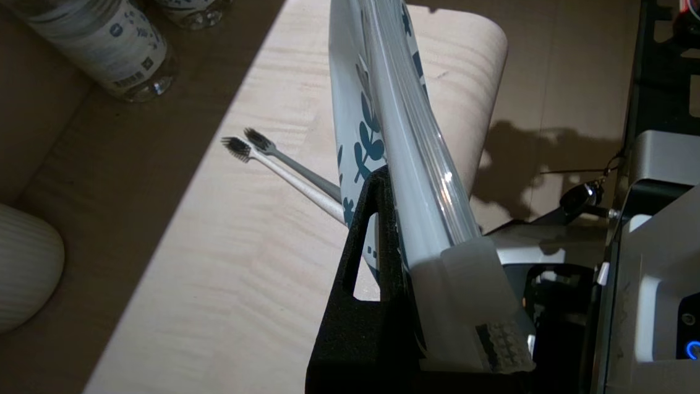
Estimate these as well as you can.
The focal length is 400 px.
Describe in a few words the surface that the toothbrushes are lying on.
A pale wood-grain tabletop
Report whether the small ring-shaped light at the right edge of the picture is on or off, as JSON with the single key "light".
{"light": "on"}
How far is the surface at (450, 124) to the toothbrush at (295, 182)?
126 millimeters
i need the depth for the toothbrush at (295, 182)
307 millimeters
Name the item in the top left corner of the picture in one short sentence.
It is a clear bottle with a printed label.
